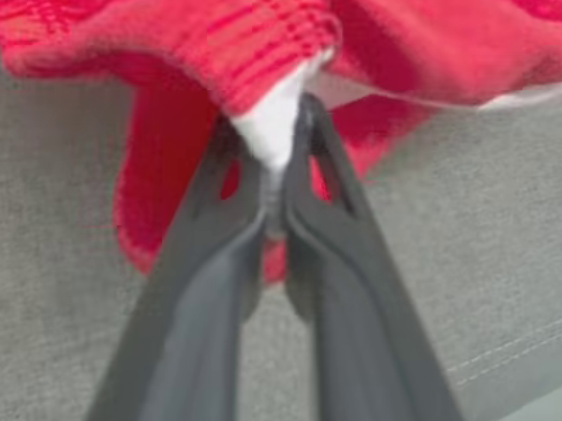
How far away does the surface at <509, 317> sit from the point where this was shot? A rough figure will do.
About 0.29 metres

Looking at this photo, what's the depth of the surface at <85, 152>? A rough figure will do.
About 0.20 metres

What distance is the surface at <3, 275> from the camera at? A rough figure will do.
About 0.19 metres

In this picture, how far from the camera is the surface at <502, 156>? A rough figure will do.
About 0.30 metres

Does the gap between the lens and the surface at <469, 361> exceed 0.13 metres? (yes/no)
Yes

In this image, which is closer: the surface at <48, 4> or the surface at <72, 320>?
The surface at <48, 4>

What's the length of the vector from the surface at <502, 156> to the surface at <85, 152>? A rough figure will do.
About 0.18 metres

